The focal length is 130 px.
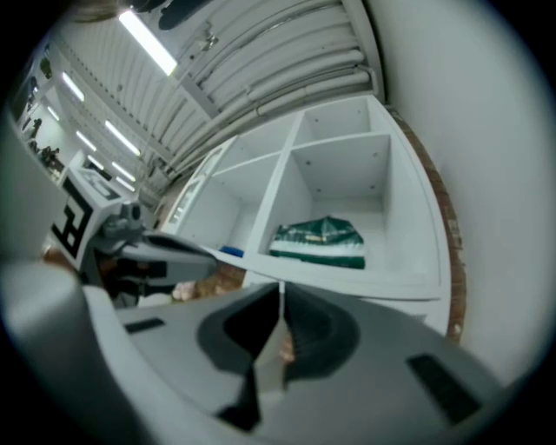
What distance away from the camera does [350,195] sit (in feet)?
1.434

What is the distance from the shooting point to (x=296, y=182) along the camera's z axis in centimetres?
37.3

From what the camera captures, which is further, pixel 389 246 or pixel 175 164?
pixel 175 164

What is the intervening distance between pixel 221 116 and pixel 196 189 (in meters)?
1.131

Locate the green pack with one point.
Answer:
(321, 242)

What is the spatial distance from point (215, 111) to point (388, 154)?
198.5cm

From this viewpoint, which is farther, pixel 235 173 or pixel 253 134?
pixel 253 134

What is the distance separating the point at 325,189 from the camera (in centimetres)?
45.1

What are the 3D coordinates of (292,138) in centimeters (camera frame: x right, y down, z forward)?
(3.7, -25.2, 37.1)

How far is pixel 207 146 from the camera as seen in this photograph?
1.507 m

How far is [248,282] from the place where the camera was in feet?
0.678

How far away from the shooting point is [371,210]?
0.394 metres

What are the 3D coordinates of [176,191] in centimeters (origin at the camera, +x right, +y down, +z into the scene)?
(-202.6, -53.9, 213.7)

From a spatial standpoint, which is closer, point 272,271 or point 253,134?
point 272,271

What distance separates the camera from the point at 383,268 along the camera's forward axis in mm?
305

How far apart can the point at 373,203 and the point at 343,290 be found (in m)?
0.379

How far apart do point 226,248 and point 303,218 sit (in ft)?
1.039

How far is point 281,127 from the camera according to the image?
0.567m
